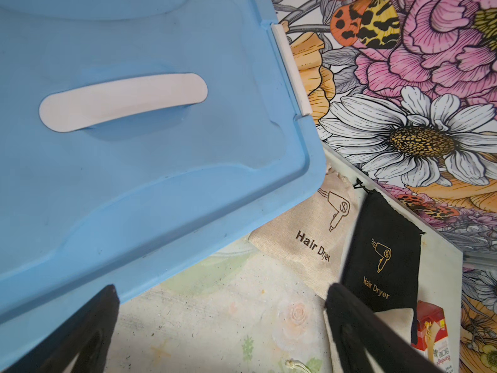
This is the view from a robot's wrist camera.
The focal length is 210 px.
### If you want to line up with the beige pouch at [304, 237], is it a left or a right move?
Right.

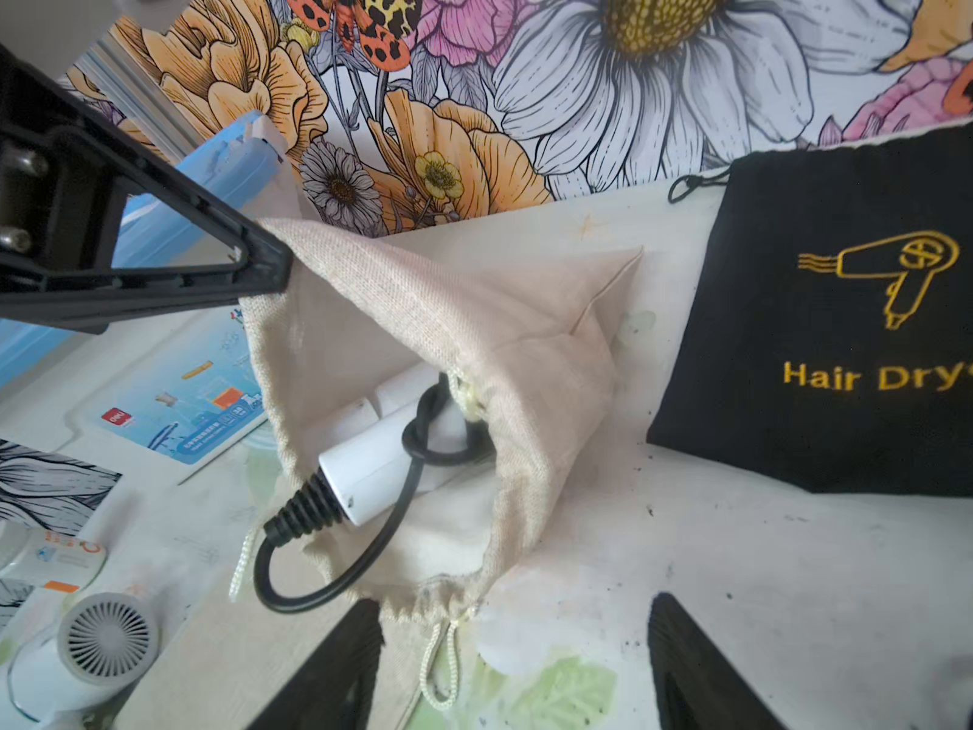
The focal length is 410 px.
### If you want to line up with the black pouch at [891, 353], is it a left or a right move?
Right.

